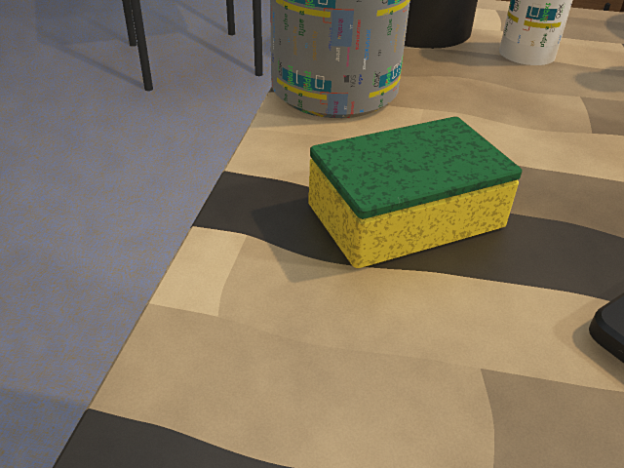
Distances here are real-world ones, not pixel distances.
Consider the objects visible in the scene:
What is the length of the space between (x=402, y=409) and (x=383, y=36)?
0.757 feet

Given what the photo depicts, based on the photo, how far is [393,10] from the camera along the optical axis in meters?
0.36

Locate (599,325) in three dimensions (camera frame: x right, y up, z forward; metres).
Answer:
(0.119, -0.038, 0.252)

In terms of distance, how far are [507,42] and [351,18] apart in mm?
180

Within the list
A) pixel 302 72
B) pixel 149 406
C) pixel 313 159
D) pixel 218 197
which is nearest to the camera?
pixel 149 406

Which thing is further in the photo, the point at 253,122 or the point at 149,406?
the point at 253,122

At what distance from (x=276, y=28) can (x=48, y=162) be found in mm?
1477

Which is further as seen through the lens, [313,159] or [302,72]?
[302,72]

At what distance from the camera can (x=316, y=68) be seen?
37.4 cm

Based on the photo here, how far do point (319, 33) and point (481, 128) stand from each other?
12.2 cm

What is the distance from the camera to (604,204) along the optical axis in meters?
0.34

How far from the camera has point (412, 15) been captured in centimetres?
47.7

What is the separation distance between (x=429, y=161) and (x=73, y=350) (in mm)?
1059

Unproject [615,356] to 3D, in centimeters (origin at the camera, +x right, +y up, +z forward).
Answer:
(12.4, -5.0, 25.0)

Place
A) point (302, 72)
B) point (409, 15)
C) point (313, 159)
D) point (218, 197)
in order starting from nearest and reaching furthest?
point (313, 159)
point (218, 197)
point (302, 72)
point (409, 15)

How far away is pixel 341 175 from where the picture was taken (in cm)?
28.5

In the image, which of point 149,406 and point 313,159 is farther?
point 313,159

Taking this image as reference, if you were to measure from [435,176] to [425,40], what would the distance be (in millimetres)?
241

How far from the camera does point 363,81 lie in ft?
1.25

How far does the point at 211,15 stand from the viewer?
2.56 m

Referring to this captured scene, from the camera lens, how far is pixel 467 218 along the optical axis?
29.7 cm

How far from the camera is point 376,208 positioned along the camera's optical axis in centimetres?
26.7

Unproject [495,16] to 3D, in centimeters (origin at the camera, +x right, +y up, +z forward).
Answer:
(16.7, 19.7, 55.3)
